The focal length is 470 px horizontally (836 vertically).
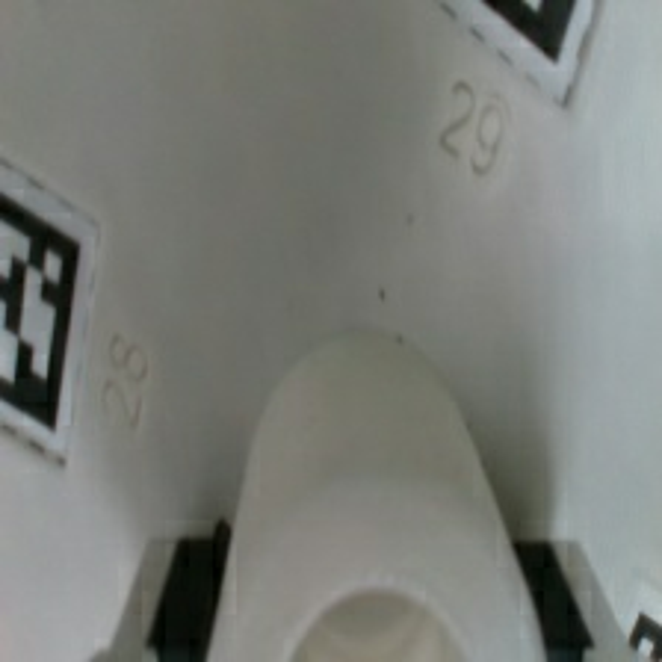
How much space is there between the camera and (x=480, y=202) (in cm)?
8.9

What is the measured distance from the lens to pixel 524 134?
8.7cm

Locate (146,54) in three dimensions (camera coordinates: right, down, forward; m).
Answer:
(-0.034, -0.028, 0.085)

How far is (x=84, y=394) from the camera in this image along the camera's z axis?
0.095 metres

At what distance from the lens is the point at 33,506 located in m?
0.098

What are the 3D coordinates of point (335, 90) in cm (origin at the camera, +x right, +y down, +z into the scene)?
(0.0, -2.4, 8.6)

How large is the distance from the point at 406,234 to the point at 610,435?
47 mm

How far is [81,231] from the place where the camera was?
0.090m

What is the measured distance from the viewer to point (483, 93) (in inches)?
3.37

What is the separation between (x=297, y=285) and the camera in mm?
93

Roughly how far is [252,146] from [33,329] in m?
0.049

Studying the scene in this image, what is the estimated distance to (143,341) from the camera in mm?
94

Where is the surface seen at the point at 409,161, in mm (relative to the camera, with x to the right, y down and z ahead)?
(14, -18, 88)

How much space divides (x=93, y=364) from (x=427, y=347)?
6.7cm

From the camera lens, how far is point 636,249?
0.089 meters

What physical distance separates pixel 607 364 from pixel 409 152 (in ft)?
0.150
